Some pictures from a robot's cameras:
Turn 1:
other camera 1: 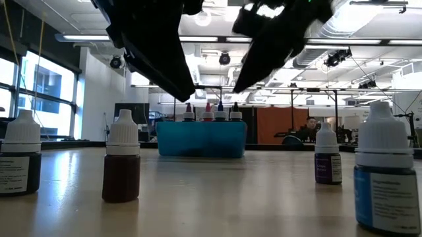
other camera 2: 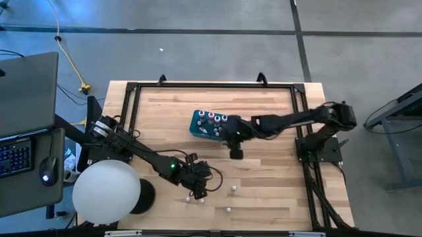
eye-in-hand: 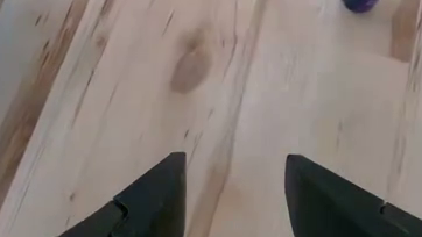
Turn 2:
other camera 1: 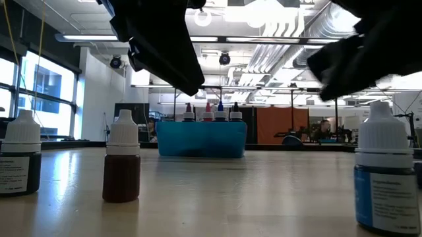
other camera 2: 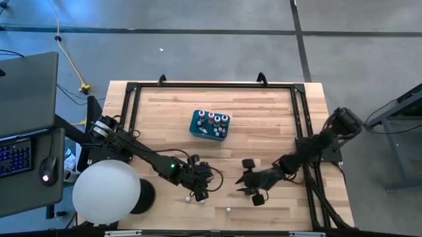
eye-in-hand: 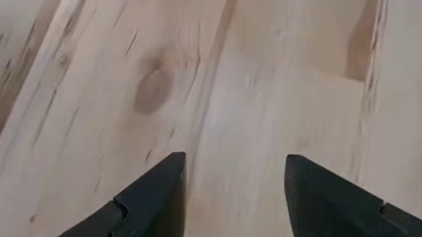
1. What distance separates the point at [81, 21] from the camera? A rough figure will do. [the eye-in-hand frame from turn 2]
Approximately 206 mm.
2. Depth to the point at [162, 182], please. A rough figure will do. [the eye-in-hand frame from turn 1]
84 mm, roughly.
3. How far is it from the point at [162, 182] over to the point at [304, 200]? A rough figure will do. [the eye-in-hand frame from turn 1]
Roughly 34 mm.
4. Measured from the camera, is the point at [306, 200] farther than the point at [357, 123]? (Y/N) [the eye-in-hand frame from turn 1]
N
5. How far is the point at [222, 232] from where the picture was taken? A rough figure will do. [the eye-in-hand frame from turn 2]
Roughly 185 mm from the viewpoint.
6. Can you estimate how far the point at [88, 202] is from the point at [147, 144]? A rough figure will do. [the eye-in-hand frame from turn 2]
roughly 40 mm
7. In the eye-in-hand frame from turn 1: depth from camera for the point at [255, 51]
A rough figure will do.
Depth: 201 mm.
